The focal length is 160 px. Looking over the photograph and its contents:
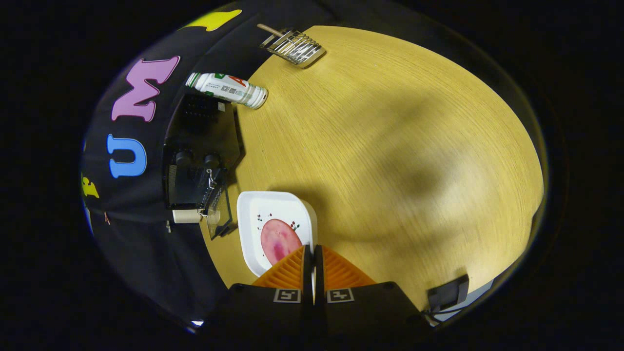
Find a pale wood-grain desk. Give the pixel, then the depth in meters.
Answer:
(390, 146), 0.162 meters

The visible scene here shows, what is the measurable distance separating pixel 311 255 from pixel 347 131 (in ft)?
0.56

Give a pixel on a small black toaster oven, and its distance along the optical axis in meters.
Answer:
(197, 156), 0.261 meters

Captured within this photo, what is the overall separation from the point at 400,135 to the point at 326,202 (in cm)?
13.6

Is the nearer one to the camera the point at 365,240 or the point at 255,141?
the point at 365,240

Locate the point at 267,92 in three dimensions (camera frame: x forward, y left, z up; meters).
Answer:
(0.304, 0.115, 0.239)

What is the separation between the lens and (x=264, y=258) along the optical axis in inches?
8.66

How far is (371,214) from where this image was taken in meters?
0.18

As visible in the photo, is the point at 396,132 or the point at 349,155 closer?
the point at 396,132

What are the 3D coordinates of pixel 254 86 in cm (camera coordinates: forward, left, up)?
(28.2, 14.2, 24.9)

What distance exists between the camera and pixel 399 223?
0.516 feet

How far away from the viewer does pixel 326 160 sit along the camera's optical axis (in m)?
0.21

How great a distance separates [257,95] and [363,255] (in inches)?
15.72

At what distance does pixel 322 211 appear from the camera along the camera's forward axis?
22.0 cm

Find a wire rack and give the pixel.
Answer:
(292, 46)

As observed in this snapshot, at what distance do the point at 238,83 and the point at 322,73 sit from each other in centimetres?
18.8

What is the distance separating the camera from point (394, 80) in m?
0.14

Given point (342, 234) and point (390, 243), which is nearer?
point (390, 243)

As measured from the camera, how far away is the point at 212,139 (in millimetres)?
279

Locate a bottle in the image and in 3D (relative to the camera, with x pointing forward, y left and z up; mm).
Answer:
(226, 88), at (243, 190, 226)

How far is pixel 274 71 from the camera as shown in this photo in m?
0.30
